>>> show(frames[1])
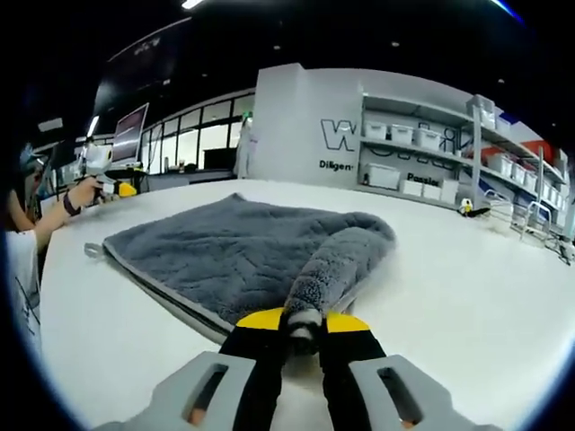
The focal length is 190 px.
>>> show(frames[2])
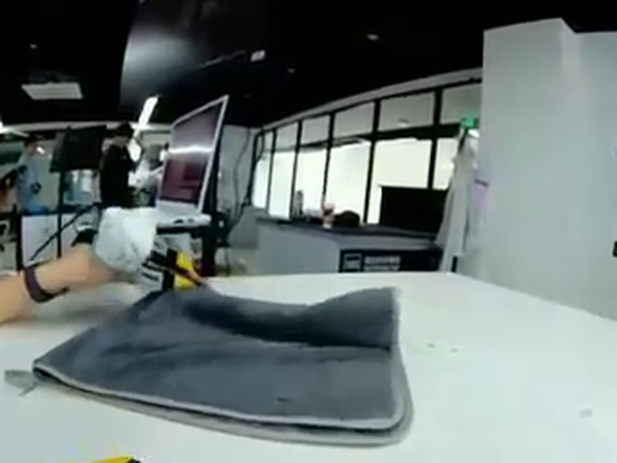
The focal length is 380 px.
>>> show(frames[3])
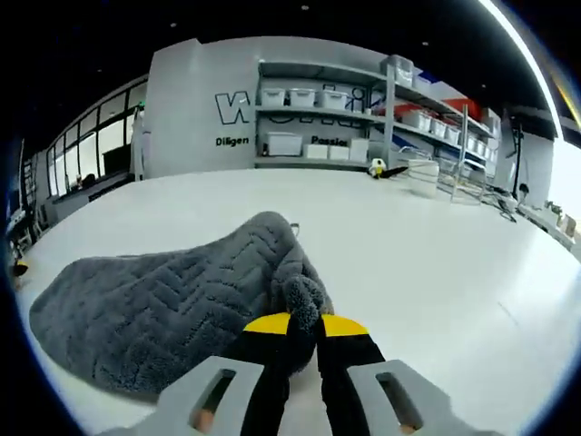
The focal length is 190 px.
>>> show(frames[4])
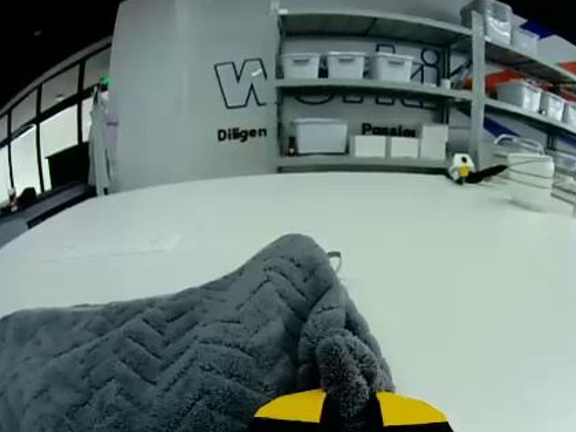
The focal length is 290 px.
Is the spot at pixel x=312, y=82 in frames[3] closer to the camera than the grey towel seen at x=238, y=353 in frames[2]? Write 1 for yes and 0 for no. 0
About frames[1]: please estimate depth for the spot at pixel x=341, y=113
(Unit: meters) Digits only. 2.40
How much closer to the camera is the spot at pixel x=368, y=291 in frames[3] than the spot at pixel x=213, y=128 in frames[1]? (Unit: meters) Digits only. 3.52
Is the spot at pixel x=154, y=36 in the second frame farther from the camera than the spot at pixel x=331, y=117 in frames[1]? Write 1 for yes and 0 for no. 0
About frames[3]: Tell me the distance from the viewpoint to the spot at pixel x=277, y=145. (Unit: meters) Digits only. 2.04
